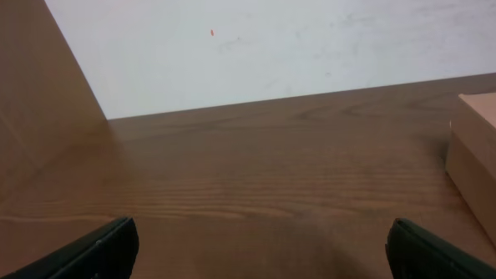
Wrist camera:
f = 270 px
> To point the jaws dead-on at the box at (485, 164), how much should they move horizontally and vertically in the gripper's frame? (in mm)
205 mm to the right; 57 mm down
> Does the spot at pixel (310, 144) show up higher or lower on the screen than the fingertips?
higher
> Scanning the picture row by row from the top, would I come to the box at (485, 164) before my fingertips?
yes
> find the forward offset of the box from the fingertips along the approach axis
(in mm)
about 137 mm
